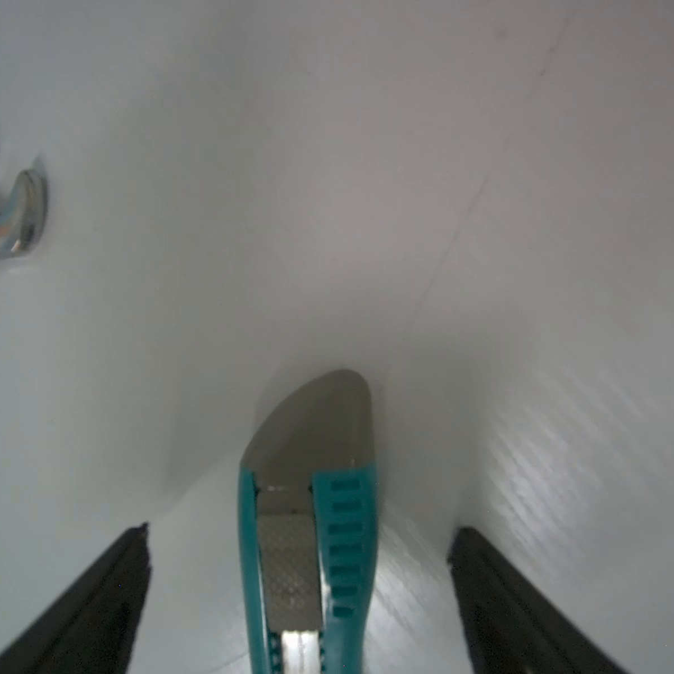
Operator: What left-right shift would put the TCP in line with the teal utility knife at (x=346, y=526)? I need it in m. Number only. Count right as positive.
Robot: +0.011
